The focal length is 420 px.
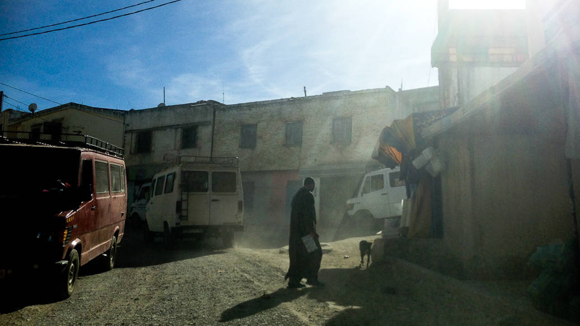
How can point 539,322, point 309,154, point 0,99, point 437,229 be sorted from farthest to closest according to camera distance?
point 0,99
point 309,154
point 437,229
point 539,322

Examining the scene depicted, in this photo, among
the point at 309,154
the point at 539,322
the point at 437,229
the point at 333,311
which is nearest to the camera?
the point at 539,322

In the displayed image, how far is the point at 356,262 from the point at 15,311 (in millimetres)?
6424

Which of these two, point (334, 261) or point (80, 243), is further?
point (334, 261)

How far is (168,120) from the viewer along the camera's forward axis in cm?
2806

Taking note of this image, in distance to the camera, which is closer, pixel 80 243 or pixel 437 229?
pixel 80 243

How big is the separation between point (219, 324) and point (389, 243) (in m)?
4.64

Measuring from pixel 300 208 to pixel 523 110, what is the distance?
3.54m

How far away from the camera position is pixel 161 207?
12211mm

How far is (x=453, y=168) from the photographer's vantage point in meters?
7.05

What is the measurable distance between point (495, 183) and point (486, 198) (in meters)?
0.25

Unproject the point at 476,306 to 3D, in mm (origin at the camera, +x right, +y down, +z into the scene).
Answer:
(2174, 1668, 4836)

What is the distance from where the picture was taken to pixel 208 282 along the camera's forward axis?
22.8ft

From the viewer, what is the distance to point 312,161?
22.6m

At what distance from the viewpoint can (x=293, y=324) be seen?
4.54 metres

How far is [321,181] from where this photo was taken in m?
21.5

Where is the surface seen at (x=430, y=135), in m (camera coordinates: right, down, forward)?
(2.54, -0.50, 7.48)

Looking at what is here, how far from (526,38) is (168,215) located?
11.2m

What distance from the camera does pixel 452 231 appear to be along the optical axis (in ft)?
22.8

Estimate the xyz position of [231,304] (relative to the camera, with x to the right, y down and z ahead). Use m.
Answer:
(-0.76, 1.85, 5.40)

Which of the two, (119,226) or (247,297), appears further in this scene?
(119,226)

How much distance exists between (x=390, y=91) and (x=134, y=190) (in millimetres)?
18737

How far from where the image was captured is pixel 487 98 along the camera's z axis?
510 centimetres
